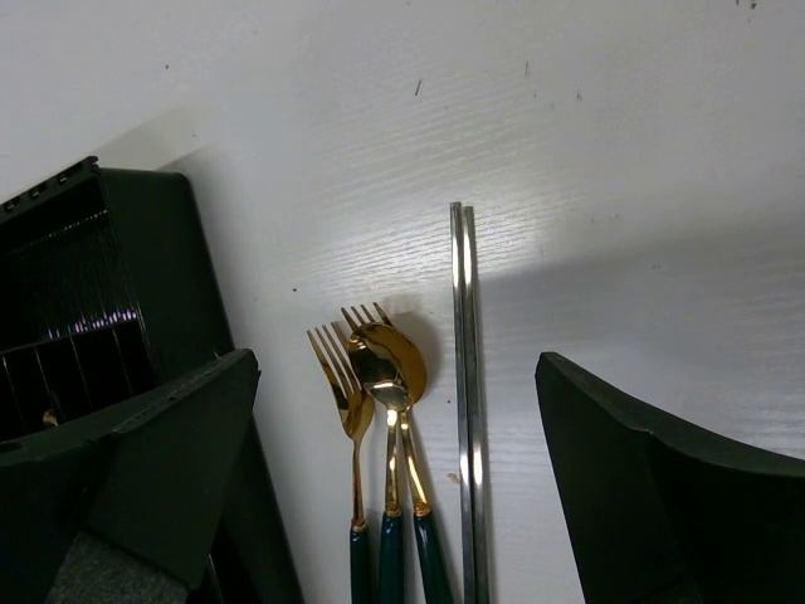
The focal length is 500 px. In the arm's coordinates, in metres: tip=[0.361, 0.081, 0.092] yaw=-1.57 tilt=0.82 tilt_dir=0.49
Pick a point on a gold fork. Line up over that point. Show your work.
Gold fork: pixel (356, 405)
Spot straight below the gripper: (480, 316)
Gap right in the image ≈ -0.058 m
Gap up in the image ≈ -0.047 m
Image right, in the arm's axes = (cos(yaw), sin(yaw)) = (cos(-1.57), sin(-1.57)) = (0.001, -1.000)
Image up, in the arm's axes = (-sin(yaw), cos(yaw)) = (1.000, 0.001)
Move = gap right * image right + gap up * image up = -0.058 * (0.001, -1.000) + (-0.047) * (1.000, 0.001) = (-0.047, 0.058) m
Target = tip + move = (0.361, 0.081) + (-0.047, 0.058) = (0.314, 0.139) m
Distance to move = sqrt((-0.047)^2 + 0.058^2) = 0.075 m
Lined up before moving (within 0.02 m)? 0.075 >= 0.02, so no
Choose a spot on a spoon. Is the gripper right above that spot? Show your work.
Spoon: pixel (386, 361)
Spot straight below the gripper: (480, 316)
Gap right in the image ≈ -0.034 m
Gap up in the image ≈ -0.018 m
Image right, in the arm's axes = (cos(yaw), sin(yaw)) = (cos(-1.57), sin(-1.57)) = (0.001, -1.000)
Image up, in the arm's axes = (-sin(yaw), cos(yaw)) = (1.000, 0.001)
Move = gap right * image right + gap up * image up = -0.034 * (0.001, -1.000) + (-0.018) * (1.000, 0.001) = (-0.018, 0.034) m
Target = tip + move = (0.361, 0.081) + (-0.018, 0.034) = (0.343, 0.115) m
Distance to move = sqrt((-0.018)^2 + 0.034^2) = 0.038 m
Lined up (within 0.02 m)? 0.038 >= 0.02, so no
